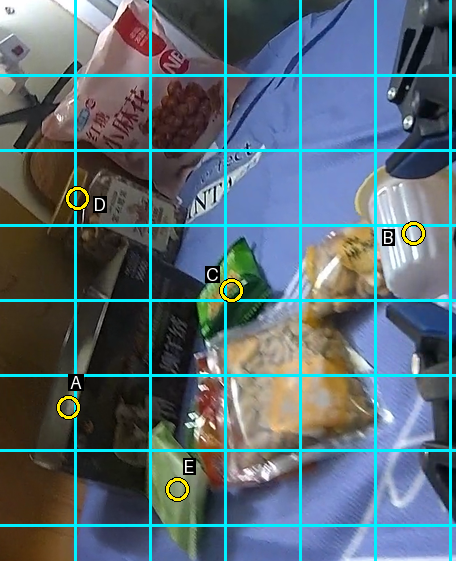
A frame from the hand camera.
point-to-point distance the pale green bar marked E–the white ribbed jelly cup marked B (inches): 7.4
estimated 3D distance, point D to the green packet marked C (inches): 10.0
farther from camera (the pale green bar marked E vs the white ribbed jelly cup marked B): pale green bar
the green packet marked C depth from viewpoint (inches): 11.7
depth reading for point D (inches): 17.8
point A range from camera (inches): 15.0
